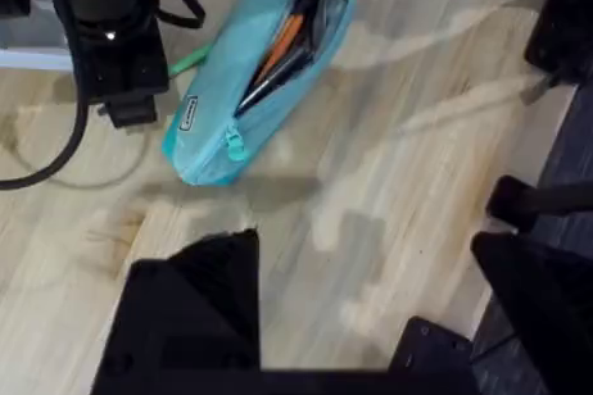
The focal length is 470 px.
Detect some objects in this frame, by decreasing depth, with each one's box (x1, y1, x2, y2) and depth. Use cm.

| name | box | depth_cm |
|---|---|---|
| green marker | [168, 44, 212, 78] | 47.3 |
| orange pen | [254, 14, 304, 85] | 43.9 |
| black pen | [235, 42, 311, 117] | 43.2 |

